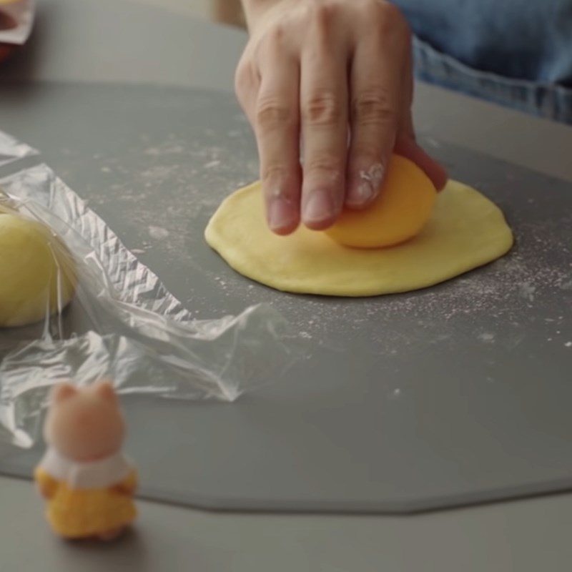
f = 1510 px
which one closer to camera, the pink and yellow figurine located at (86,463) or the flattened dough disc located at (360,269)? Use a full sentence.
Depth-wise, of the pink and yellow figurine located at (86,463) and the flattened dough disc located at (360,269), the nearer is the pink and yellow figurine.
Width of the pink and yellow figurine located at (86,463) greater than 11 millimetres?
Yes
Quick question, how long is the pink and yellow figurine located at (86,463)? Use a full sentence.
The longest measurement of the pink and yellow figurine located at (86,463) is around 0.043 metres.
